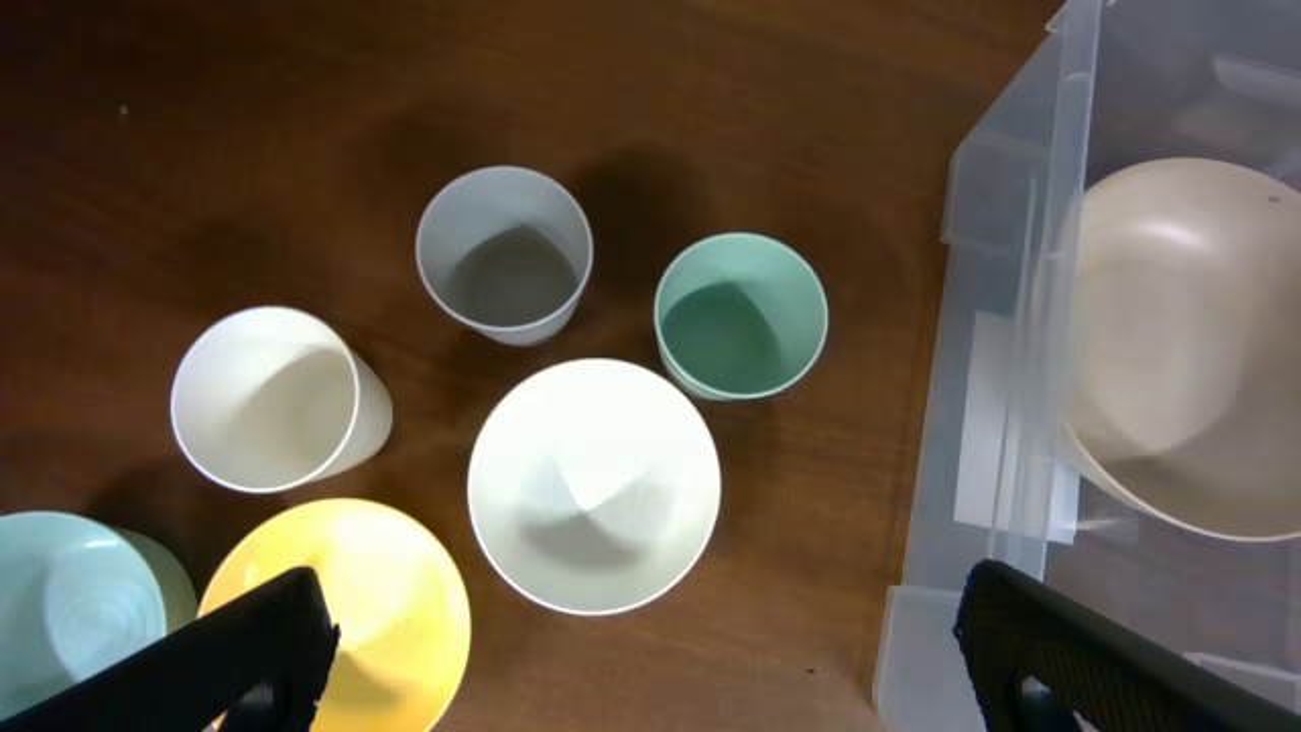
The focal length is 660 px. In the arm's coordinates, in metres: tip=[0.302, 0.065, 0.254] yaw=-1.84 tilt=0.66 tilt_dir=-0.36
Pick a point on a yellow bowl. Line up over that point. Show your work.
Yellow bowl: pixel (381, 562)
Going straight down, the gripper lands at: (614, 530)
Gap right in the image ≈ -0.121 m
Gap up in the image ≈ -0.017 m
Image right, in the arm's axes = (cos(yaw), sin(yaw)) = (cos(-1.84), sin(-1.84)) = (-0.266, -0.964)
Image up, in the arm's axes = (-sin(yaw), cos(yaw)) = (0.964, -0.266)
Move = gap right * image right + gap up * image up = -0.121 * (-0.266, -0.964) + (-0.017) * (0.964, -0.266) = (0.016, 0.121) m
Target = tip + move = (0.302, 0.065) + (0.016, 0.121) = (0.318, 0.186) m
Distance to move = sqrt(0.016^2 + 0.121^2) = 0.122 m
Lined up before the move (within 0.02 m)? 0.122 >= 0.02, so no
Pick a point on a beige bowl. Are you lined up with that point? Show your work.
Beige bowl: pixel (1182, 440)
Going straight down, the gripper lands at: (614, 530)
Gap right in the image ≈ 0.333 m
Gap up in the image ≈ 0.052 m
Image right, in the arm's axes = (cos(yaw), sin(yaw)) = (cos(-1.84), sin(-1.84)) = (-0.266, -0.964)
Image up, in the arm's axes = (-sin(yaw), cos(yaw)) = (0.964, -0.266)
Move = gap right * image right + gap up * image up = 0.333 * (-0.266, -0.964) + 0.052 * (0.964, -0.266) = (-0.038, -0.335) m
Target = tip + move = (0.302, 0.065) + (-0.038, -0.335) = (0.264, -0.270) m
Distance to move = sqrt((-0.038)^2 + (-0.335)^2) = 0.337 m
Lined up (within 0.02 m)? 0.337 >= 0.02, so no
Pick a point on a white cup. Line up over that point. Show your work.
White cup: pixel (281, 405)
Going straight down, the gripper lands at: (614, 530)
Gap right in the image ≈ -0.176 m
Gap up in the image ≈ 0.062 m
Image right, in the arm's axes = (cos(yaw), sin(yaw)) = (cos(-1.84), sin(-1.84)) = (-0.266, -0.964)
Image up, in the arm's axes = (-sin(yaw), cos(yaw)) = (0.964, -0.266)
Move = gap right * image right + gap up * image up = -0.176 * (-0.266, -0.964) + 0.062 * (0.964, -0.266) = (0.107, 0.153) m
Target = tip + move = (0.302, 0.065) + (0.107, 0.153) = (0.409, 0.218) m
Distance to move = sqrt(0.107^2 + 0.153^2) = 0.187 m
Lined up before the move (within 0.02 m)? 0.187 >= 0.02, so no
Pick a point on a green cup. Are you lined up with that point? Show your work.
Green cup: pixel (738, 297)
Going straight down, the gripper lands at: (614, 530)
Gap right in the image ≈ 0.066 m
Gap up in the image ≈ 0.126 m
Image right, in the arm's axes = (cos(yaw), sin(yaw)) = (cos(-1.84), sin(-1.84)) = (-0.266, -0.964)
Image up, in the arm's axes = (-sin(yaw), cos(yaw)) = (0.964, -0.266)
Move = gap right * image right + gap up * image up = 0.066 * (-0.266, -0.964) + 0.126 * (0.964, -0.266) = (0.104, -0.097) m
Target = tip + move = (0.302, 0.065) + (0.104, -0.097) = (0.406, -0.032) m
Distance to move = sqrt(0.104^2 + (-0.097)^2) = 0.142 m
Lined up (within 0.02 m)? 0.142 >= 0.02, so no
